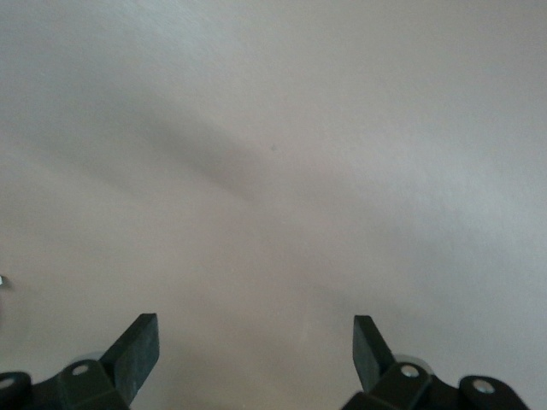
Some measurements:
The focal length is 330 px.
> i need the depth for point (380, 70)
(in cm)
~26.1 centimeters
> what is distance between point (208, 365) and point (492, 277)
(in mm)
~295 millimeters
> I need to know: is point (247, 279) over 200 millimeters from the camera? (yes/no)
Yes
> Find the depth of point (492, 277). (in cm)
~30.5 centimeters
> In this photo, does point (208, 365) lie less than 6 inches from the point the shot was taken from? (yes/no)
No
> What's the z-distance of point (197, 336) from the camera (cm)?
~34.1 centimeters
